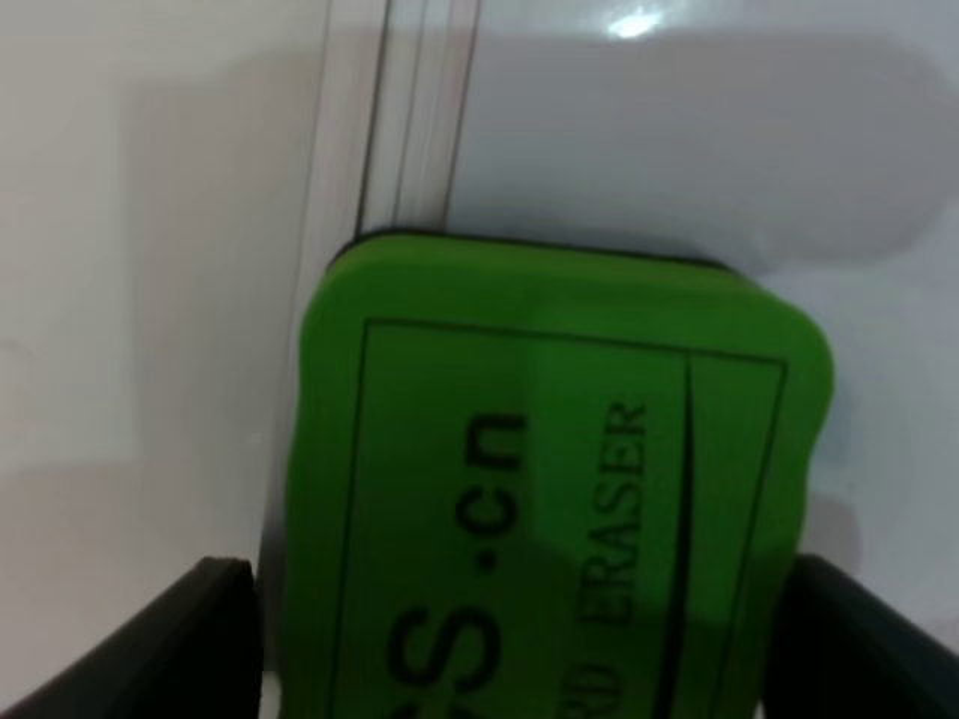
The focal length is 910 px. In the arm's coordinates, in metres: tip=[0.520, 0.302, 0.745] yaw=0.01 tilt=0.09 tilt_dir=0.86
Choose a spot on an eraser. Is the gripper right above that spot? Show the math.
Eraser: at (555, 480)
Going straight down, the gripper lands at: (513, 585)
Error right in the image ≈ 0.003 m
Error up in the image ≈ 0.024 m
Image right, in the arm's axes = (cos(yaw), sin(yaw)) = (cos(0.01), sin(0.01)) = (1.000, 0.010)
Image up, in the arm's axes = (-sin(yaw), cos(yaw)) = (-0.010, 1.000)
Move = error right · image right + error up · image up = 0.003 · (1.000, 0.010) + 0.024 · (-0.010, 1.000) = (0.003, 0.024) m
Target = tip + move = (0.520, 0.302) + (0.003, 0.024) = (0.523, 0.326) m
Distance to move = √(0.003² + 0.024²) = 0.024 m
Lined up (within 0.02 m)? 0.024 ≥ 0.02, so no
